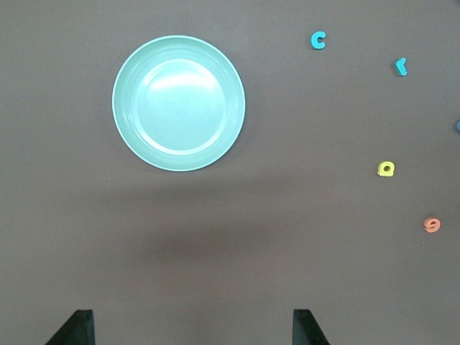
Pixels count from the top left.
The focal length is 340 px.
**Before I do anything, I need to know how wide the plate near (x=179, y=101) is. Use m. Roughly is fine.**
0.20 meters

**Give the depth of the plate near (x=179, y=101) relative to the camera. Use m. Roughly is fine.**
0.52 meters

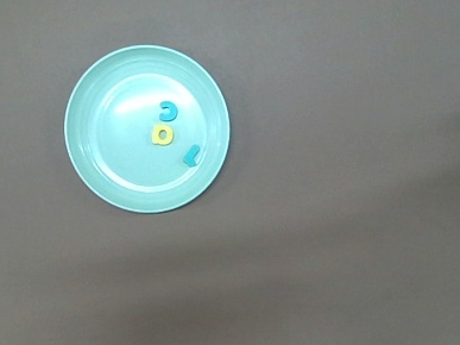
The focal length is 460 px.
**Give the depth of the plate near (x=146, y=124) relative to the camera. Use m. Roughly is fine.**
0.57 meters

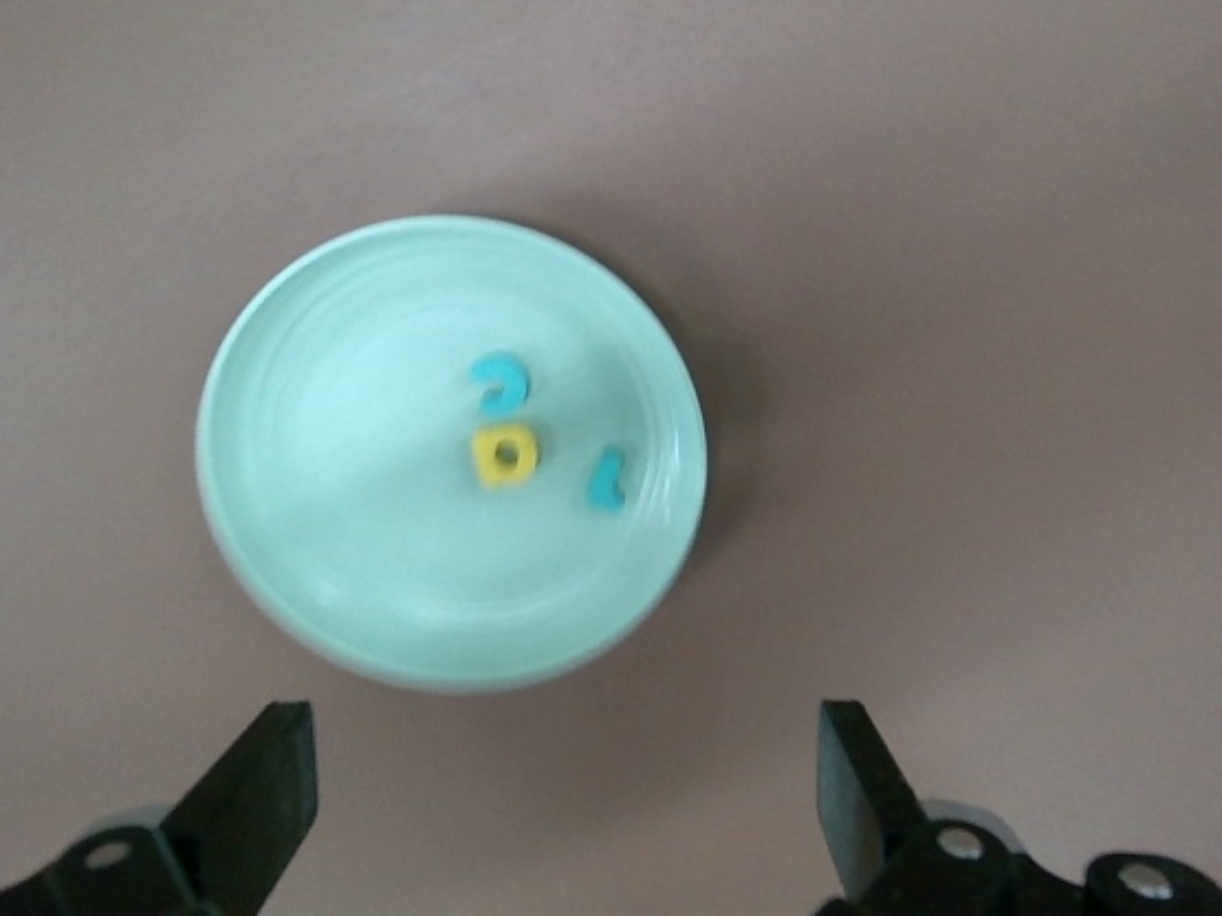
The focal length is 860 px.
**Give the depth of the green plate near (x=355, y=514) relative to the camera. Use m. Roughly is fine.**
0.36 meters

